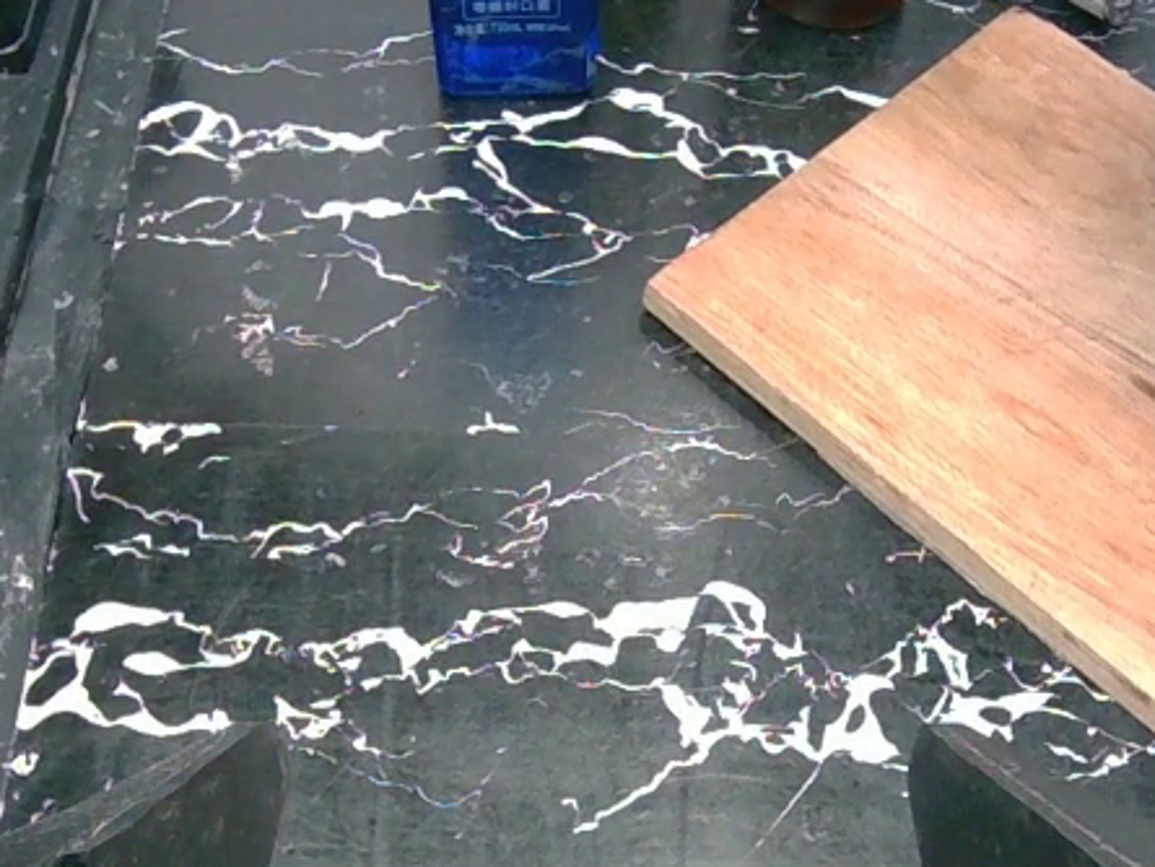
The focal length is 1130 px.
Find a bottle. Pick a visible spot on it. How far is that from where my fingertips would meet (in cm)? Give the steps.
Where the fingertips would meet: pixel (595, 745), depth ≈ 14.9 cm
Bottle: pixel (548, 24), depth ≈ 40.4 cm
Ahead = object depth - fingertip depth = 40.4 - 14.9 = 25.5 cm
Right of the fingertips ≈ -2.0 cm
Down from the fingertips ≈ -22.7 cm
Distance = √(ahead² + right² + down²) = √(25.5² + (-2.0)² + (-22.7)²) = 34.2 cm
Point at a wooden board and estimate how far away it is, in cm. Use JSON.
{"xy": [1016, 289], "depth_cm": 39.0}
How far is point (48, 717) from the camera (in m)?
0.316
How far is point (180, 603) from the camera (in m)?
0.333
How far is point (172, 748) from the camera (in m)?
0.314
